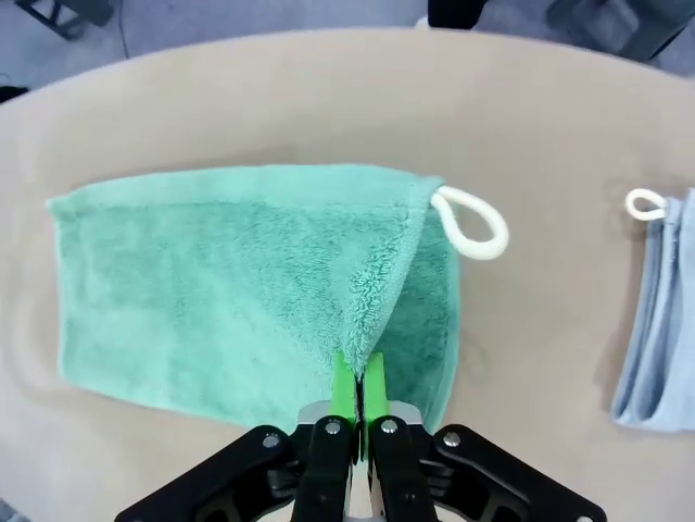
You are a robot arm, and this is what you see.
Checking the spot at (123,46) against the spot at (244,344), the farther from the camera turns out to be the spot at (123,46).
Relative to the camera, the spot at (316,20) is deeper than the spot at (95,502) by seven hundred thirty-eight millimetres.
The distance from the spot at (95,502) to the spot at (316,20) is one thousand three hundred fourteen millimetres.
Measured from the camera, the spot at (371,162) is two hundred fifty-one millimetres away.
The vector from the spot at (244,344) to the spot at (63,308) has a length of two hundred two millimetres.
